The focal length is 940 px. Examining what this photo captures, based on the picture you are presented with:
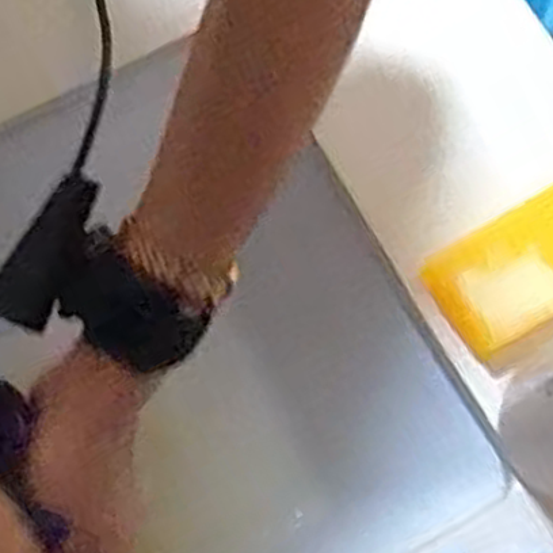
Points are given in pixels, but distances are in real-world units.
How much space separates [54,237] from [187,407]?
0.736ft

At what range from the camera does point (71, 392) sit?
1.296 feet

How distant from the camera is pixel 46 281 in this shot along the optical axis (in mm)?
399

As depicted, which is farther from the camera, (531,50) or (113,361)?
(531,50)

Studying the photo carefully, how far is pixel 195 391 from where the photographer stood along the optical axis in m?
0.596

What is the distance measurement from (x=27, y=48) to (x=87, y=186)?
1.505 ft

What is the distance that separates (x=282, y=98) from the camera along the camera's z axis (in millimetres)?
354

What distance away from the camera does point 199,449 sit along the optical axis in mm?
586

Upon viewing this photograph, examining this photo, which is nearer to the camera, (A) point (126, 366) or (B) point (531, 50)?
(A) point (126, 366)

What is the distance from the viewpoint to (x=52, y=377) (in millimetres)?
402

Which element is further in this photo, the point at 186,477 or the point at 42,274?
the point at 186,477

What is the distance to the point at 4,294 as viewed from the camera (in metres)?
0.399

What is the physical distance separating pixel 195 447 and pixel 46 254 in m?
0.227

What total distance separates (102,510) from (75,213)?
0.126 m

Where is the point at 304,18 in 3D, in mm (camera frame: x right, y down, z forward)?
(10, -93, 347)

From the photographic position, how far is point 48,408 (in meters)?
0.396

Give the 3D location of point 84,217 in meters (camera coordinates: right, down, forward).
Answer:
(-0.080, -0.025, 0.391)

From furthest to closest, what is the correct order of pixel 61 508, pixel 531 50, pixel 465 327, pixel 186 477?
pixel 186 477, pixel 531 50, pixel 465 327, pixel 61 508

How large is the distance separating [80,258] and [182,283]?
5.6 centimetres

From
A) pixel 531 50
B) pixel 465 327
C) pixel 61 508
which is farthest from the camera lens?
pixel 531 50

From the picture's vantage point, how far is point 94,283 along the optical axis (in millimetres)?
396

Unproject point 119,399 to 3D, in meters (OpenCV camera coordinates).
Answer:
(-0.066, 0.052, 0.394)
